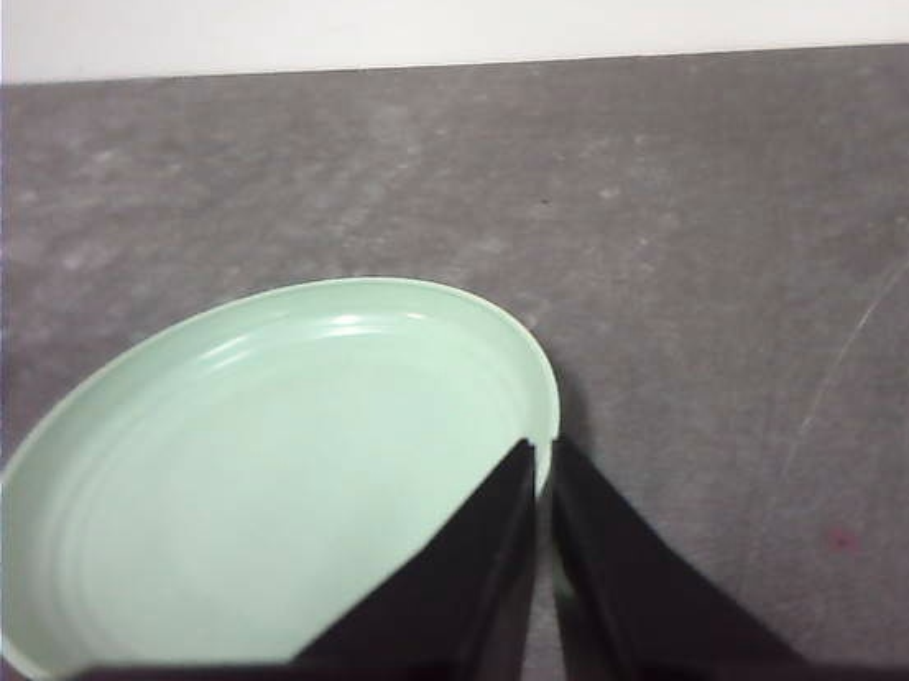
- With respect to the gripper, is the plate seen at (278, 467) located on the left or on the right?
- I'm going with left.
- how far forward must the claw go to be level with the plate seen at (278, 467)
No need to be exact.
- 14 centimeters in the pointing direction.
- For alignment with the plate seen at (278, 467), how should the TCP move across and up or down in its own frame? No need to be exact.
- The gripper should go 10 centimeters to the left and 10 centimeters down.
